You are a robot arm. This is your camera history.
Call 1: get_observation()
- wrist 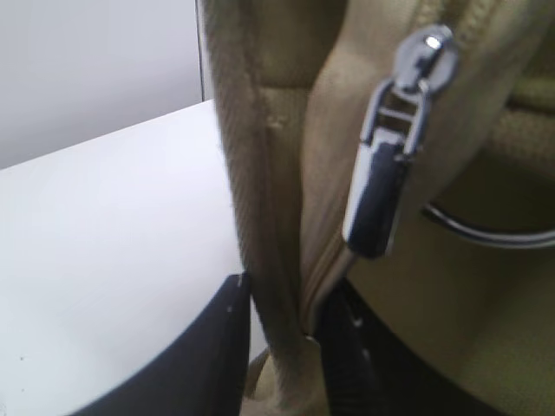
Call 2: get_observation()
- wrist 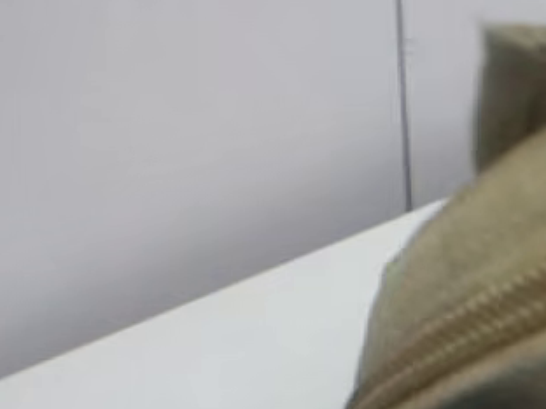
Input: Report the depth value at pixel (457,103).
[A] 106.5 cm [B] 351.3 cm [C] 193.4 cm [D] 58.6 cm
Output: [D] 58.6 cm
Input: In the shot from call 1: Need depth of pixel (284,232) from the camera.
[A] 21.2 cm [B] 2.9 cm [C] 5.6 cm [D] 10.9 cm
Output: [D] 10.9 cm
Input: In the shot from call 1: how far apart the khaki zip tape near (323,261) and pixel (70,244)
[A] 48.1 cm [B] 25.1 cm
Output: [B] 25.1 cm
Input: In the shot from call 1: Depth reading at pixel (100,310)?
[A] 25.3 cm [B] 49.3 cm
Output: [A] 25.3 cm
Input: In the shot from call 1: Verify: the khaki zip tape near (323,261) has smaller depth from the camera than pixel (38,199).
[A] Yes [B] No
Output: [A] Yes
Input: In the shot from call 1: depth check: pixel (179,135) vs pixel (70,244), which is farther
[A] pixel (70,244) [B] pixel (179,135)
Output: [B] pixel (179,135)
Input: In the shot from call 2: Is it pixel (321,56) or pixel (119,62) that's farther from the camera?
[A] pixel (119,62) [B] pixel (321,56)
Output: [B] pixel (321,56)
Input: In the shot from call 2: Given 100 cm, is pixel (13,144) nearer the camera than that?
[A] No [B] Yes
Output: [B] Yes
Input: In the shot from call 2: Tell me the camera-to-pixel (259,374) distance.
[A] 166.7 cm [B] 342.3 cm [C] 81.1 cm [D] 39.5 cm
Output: [D] 39.5 cm
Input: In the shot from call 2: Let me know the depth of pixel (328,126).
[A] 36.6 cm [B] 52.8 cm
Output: [B] 52.8 cm
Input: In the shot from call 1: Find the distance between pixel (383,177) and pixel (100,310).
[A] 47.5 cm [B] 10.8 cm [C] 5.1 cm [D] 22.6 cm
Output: [D] 22.6 cm
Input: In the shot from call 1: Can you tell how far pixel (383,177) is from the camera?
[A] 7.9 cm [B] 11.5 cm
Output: [A] 7.9 cm
